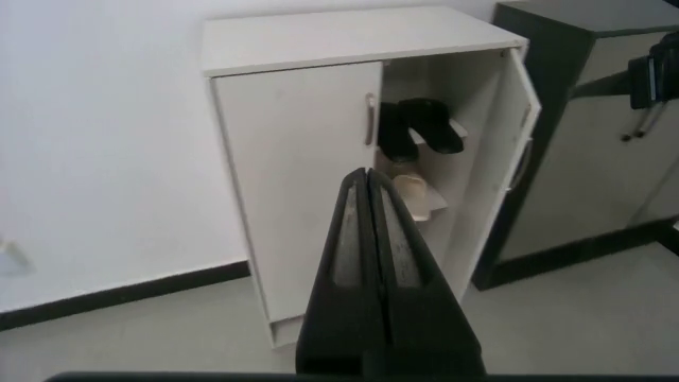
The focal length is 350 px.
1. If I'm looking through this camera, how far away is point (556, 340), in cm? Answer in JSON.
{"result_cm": 89.6}
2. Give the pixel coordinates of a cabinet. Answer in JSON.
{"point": [297, 159]}
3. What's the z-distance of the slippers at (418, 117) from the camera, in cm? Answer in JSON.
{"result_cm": 68.4}
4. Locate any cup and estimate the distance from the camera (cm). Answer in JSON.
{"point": null, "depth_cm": null}
